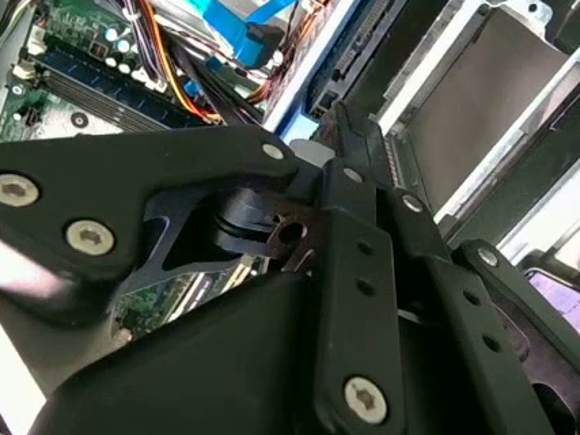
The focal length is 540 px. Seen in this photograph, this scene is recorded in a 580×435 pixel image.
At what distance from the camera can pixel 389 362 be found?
75mm

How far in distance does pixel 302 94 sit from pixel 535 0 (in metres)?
0.093

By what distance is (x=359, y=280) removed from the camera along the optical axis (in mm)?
88

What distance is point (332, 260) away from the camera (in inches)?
3.52

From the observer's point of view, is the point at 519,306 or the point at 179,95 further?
the point at 179,95

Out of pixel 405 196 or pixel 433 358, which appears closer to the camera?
pixel 433 358

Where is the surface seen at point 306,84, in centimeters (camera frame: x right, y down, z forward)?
(0.7, -5.4, 21.7)

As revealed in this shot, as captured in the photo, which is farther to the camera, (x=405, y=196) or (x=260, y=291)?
(x=405, y=196)

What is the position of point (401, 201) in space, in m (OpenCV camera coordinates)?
(0.027, -0.004, 0.130)

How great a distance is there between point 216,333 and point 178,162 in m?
0.036

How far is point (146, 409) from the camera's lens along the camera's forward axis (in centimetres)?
6.3

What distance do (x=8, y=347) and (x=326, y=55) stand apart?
0.555ft

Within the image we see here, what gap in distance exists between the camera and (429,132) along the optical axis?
0.326 m

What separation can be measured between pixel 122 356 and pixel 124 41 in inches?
11.99

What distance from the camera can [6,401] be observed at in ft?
0.244

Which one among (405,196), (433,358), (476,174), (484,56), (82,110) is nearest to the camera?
(433,358)

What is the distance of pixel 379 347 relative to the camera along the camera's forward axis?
77 mm

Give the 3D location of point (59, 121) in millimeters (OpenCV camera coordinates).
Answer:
(-160, -67, 375)

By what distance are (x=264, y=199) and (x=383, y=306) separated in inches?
1.57

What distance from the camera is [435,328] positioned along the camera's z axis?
0.096 m

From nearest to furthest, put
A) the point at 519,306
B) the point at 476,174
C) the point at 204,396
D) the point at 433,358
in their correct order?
the point at 204,396 → the point at 433,358 → the point at 519,306 → the point at 476,174

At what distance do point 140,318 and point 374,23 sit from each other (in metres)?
0.351

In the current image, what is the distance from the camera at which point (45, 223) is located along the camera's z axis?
0.073m
